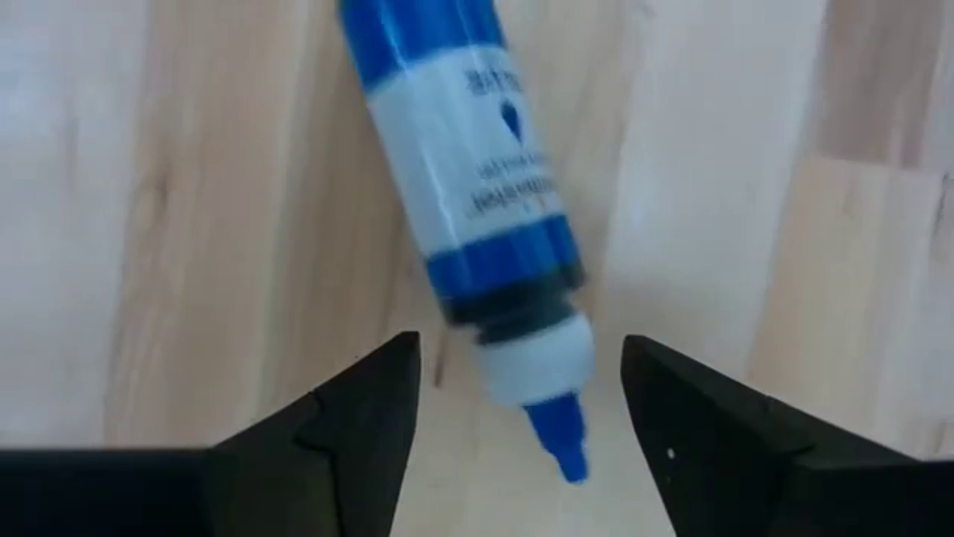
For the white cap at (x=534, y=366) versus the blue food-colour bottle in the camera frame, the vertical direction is down.
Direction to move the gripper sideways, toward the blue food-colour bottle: left.
